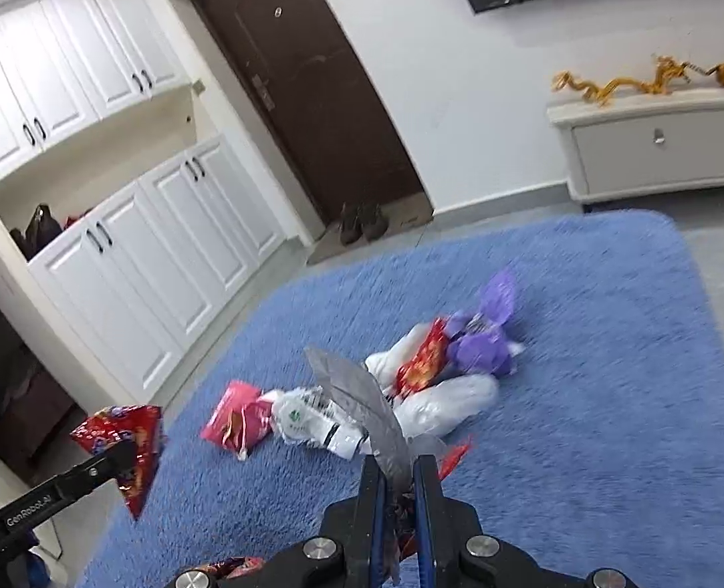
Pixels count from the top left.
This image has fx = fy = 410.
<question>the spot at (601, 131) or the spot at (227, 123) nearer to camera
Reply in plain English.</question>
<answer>The spot at (601, 131) and the spot at (227, 123) differ in depth, and the closer of them is the spot at (601, 131).</answer>
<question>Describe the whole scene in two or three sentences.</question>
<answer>A blue rug covers much of a room's floor, with a pile of crumpled wrappers and plastic bags in red, pink, purple and white lying on it. Black gripper jaws hold a translucent piece of plastic in the foreground, while another black gripper at the left holds a red wrapper. Behind the rug are white cabinets, a dark brown door with a pair of shoes in front of it, and a pale low cabinet with a golden dragon-like ornament on top.</answer>
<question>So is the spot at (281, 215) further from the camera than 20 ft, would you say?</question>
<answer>no</answer>
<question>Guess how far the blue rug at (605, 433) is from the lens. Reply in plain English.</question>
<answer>The blue rug at (605, 433) sits 0.7 ft from the camera.</answer>
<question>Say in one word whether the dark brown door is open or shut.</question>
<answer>Shut</answer>
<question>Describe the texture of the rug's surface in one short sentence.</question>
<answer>The rug has a soft, fluffy pile.</answer>
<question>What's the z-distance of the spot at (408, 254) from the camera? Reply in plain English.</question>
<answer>The camera sees the spot at (408, 254) at a depth of 1.7 ft.</answer>
